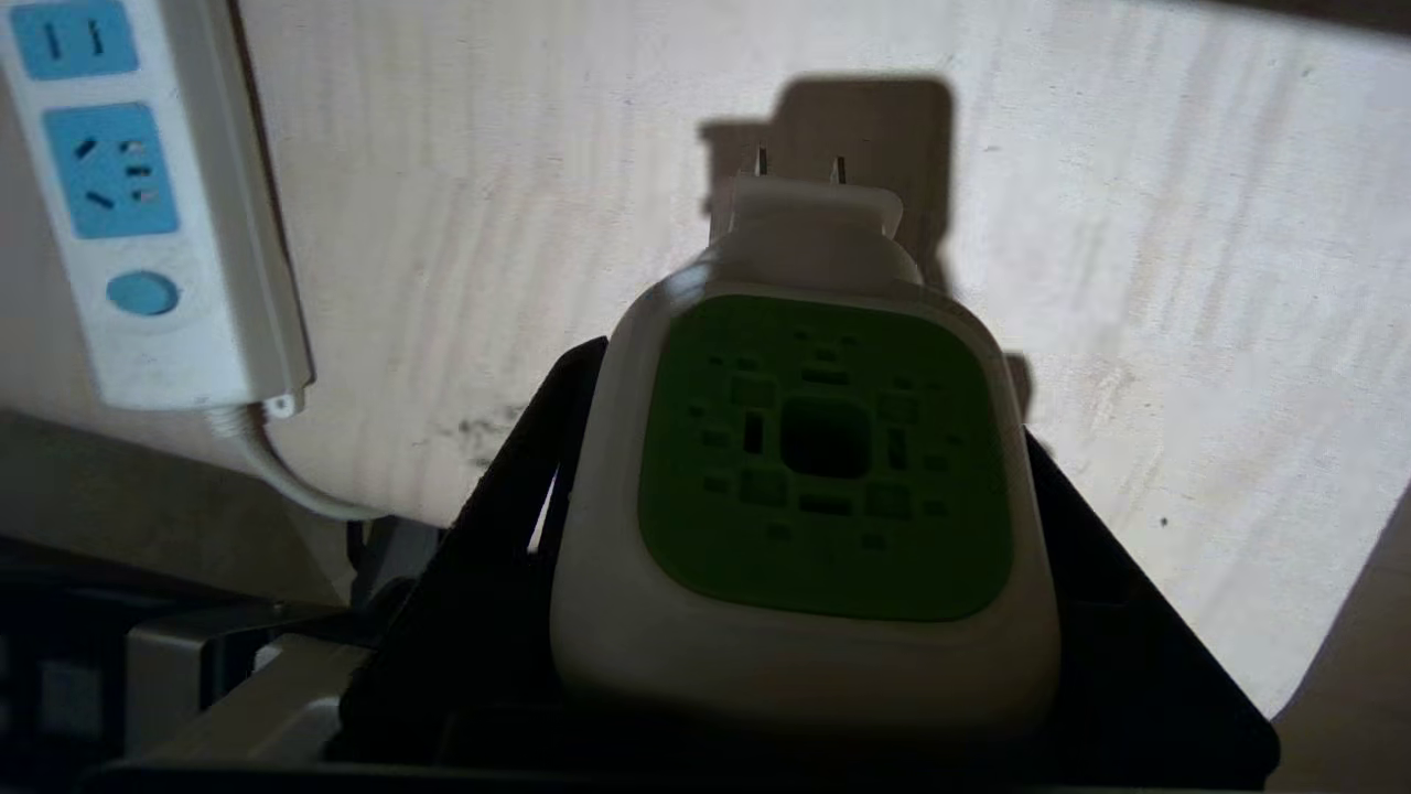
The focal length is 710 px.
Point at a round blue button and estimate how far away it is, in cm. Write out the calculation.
Position in the image: (142, 292)
Opposite edges: (107, 293), (178, 293)
Size in the image = 178 - 107 = 71 px
Physical size ≈ 2.2 cm
Distance from the camera = focal length * physical size / size in the image = 710 * 2.2 / 71 = 22.0 cm
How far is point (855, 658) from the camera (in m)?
0.07
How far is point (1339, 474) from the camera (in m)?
0.20
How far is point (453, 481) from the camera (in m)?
0.25
